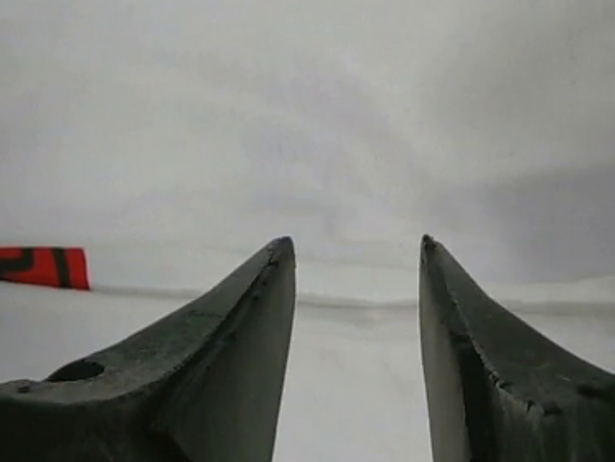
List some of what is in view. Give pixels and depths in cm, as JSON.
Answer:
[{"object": "white t-shirt", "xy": [333, 65], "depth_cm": 20.9}]

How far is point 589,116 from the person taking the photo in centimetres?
18.1

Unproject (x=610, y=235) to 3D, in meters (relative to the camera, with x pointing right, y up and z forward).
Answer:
(0.092, -0.001, 0.189)

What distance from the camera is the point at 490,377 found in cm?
7.3

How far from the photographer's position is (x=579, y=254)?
0.20 metres

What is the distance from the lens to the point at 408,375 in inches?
9.21

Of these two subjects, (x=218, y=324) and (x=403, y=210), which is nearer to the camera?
(x=218, y=324)

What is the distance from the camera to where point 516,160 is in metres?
0.19

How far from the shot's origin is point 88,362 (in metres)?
0.09

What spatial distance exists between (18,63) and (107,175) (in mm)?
57

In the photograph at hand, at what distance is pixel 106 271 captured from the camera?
27.7 cm

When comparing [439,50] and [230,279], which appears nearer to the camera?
[230,279]

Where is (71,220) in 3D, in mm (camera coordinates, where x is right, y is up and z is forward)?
(-96, 5, 277)

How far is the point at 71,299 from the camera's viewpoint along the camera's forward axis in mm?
290

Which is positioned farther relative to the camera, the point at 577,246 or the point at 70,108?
the point at 70,108

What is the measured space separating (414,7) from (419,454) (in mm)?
159

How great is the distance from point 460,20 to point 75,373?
0.501 feet

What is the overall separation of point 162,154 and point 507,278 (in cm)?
13.3
